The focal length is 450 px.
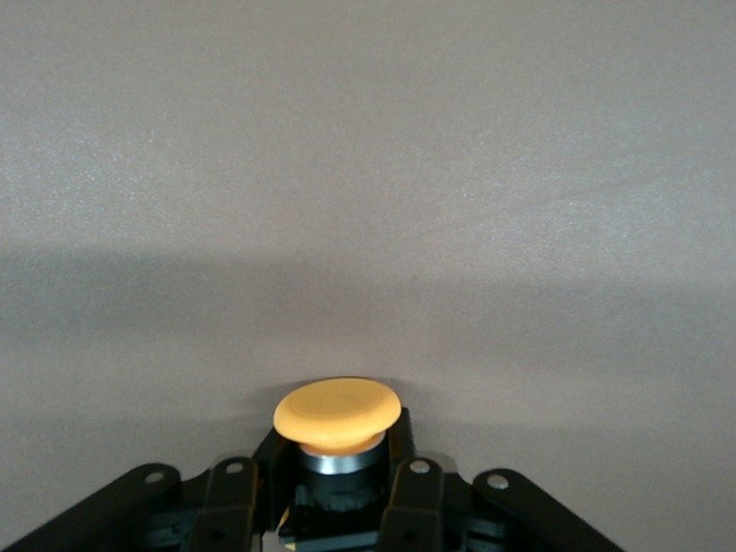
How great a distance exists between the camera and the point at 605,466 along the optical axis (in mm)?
162

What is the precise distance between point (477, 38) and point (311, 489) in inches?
5.93

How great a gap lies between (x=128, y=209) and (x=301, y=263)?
0.059 metres

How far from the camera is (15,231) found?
144 mm

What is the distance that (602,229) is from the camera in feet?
0.509

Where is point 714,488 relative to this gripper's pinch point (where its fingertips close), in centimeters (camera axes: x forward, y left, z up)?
(0.1, -13.8, -1.5)

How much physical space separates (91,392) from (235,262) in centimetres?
6.6

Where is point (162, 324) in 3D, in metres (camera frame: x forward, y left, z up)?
(0.148, 0.070, -0.015)

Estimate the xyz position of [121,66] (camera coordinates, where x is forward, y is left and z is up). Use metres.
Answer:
(0.142, 0.080, 0.069)

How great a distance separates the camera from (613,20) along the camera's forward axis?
5.91 inches

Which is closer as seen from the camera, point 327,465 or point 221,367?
point 327,465

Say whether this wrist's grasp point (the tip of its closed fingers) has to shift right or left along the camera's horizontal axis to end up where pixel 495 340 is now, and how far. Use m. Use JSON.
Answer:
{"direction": "right", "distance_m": 0.053}

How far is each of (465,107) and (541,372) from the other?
0.095 metres

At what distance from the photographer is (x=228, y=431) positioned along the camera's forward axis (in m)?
0.152

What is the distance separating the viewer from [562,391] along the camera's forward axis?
0.520 feet

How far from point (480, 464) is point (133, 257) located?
139 millimetres

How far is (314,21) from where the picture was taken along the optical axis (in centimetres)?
14.4

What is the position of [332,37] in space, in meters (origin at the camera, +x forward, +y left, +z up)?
(0.145, 0.013, 0.080)

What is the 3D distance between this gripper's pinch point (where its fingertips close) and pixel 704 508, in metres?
0.137

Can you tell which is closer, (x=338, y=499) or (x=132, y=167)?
(x=338, y=499)

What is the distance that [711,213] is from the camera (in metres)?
0.157

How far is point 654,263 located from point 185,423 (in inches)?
6.82

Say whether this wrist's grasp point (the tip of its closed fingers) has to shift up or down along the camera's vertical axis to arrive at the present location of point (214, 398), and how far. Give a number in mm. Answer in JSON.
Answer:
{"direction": "up", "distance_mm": 22}

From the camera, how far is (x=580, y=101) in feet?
0.497
